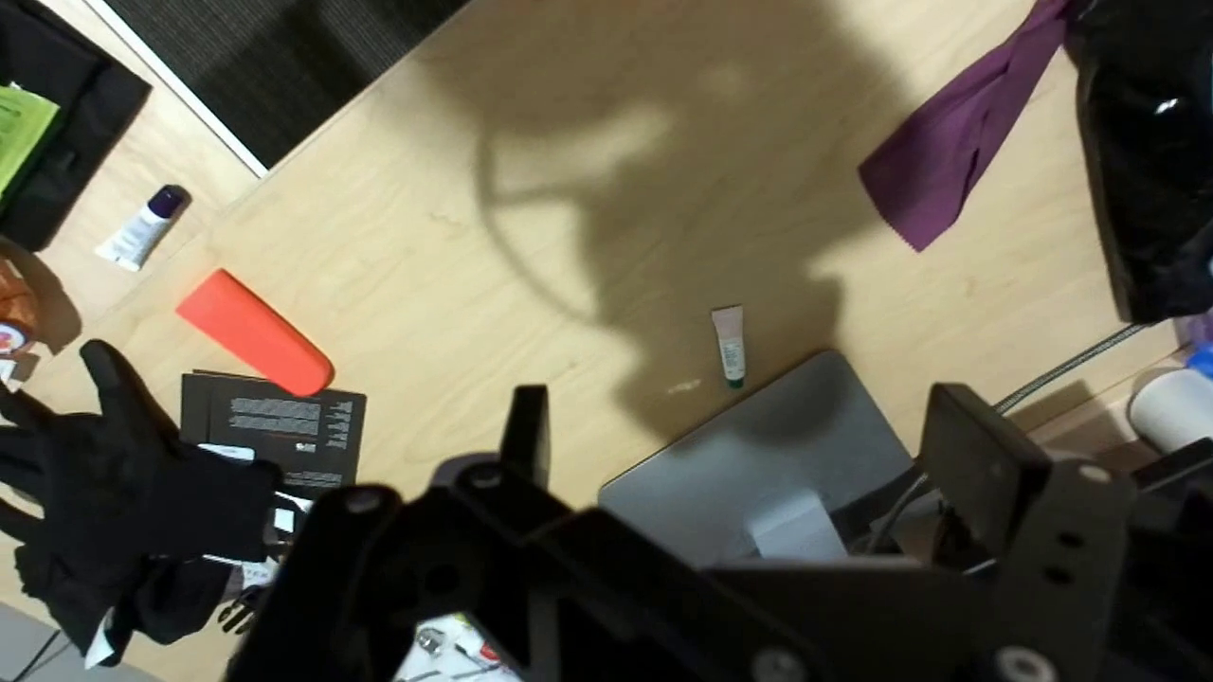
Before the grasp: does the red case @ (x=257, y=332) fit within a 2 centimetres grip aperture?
no

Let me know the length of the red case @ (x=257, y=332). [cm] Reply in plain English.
Roughly 10.5 centimetres.

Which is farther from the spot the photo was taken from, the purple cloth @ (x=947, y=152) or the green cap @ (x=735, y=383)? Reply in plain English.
My answer is the green cap.

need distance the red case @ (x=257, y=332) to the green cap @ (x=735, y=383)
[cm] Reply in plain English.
Close to 35.7 centimetres.

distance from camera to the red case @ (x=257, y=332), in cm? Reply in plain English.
48.1 centimetres from the camera.

